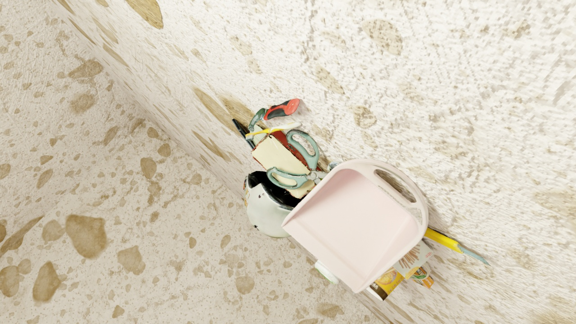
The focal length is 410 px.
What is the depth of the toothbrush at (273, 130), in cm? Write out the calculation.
Edge pixels: (245, 137), (301, 123)
Real size parallel to the image plane ≈ 13.0 cm
Size in pixels = √((301 - 245)² + (137 - 123)²) = 58 px
Depth = focal length · real size / size in pixels = 410 · 13.0 / 58 = 91.9 cm
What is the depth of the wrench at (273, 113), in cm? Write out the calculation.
Edge pixels: (248, 124), (299, 102)
Real size parallel to the image plane ≈ 11.9 cm
Size in pixels = √((299 - 248)² + (124 - 102)²) = 56 px
Depth = focal length · real size / size in pixels = 410 · 11.9 / 56 = 87.1 cm
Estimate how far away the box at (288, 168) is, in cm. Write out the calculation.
Edge pixels: (265, 133), (315, 186)
Real size parallel to the image plane ≈ 17.5 cm
Size in pixels = √((315 - 265)² + (186 - 133)²) = 73 px
Depth = focal length · real size / size in pixels = 410 · 17.5 / 73 = 98.3 cm
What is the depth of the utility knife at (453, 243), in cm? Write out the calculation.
Edge pixels: (425, 233), (488, 263)
Real size parallel to the image plane ≈ 13.5 cm
Size in pixels = √((488 - 425)² + (263 - 233)²) = 70 px
Depth = focal length · real size / size in pixels = 410 · 13.5 / 70 = 79.1 cm
